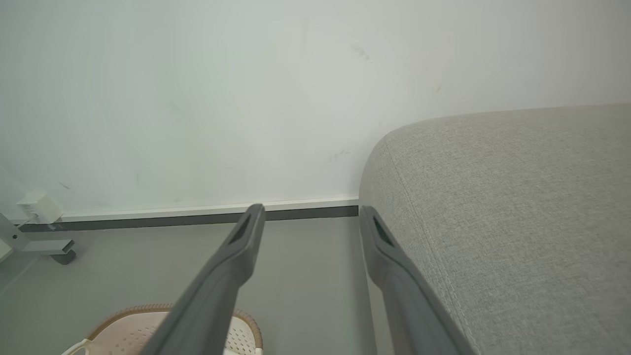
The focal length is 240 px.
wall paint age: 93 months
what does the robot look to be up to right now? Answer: nothing held, gripper open above the floor
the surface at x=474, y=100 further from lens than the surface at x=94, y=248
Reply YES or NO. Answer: NO.
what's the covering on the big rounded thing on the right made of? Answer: woven fabric
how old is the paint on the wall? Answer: 93 months
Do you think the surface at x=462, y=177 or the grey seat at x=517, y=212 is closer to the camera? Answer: The grey seat at x=517, y=212.
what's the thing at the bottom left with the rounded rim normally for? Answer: holding or carrying things
